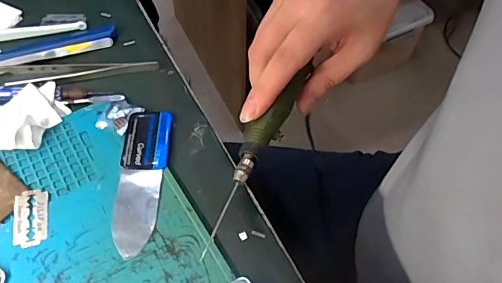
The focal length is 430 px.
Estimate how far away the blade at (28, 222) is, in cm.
30.2
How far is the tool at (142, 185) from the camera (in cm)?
32.3
